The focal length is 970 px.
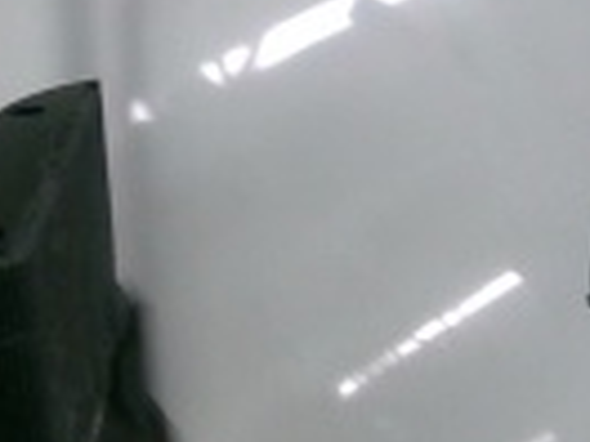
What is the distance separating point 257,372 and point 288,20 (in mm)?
66

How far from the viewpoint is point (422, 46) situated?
7.55 inches

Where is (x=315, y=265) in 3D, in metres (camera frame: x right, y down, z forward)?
(0.004, 0.008, 0.180)

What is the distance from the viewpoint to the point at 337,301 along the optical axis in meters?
0.181

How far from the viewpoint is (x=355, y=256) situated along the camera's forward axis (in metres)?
0.183

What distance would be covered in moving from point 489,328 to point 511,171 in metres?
0.032

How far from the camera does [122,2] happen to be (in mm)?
173

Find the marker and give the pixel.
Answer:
[131, 234]

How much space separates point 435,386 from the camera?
18.6cm

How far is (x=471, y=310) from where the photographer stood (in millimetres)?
190

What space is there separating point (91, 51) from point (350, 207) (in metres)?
0.055

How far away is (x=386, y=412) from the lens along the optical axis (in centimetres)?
18.2

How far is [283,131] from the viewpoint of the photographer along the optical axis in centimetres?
18.0

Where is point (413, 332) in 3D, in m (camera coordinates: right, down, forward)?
(0.023, 0.022, 0.186)
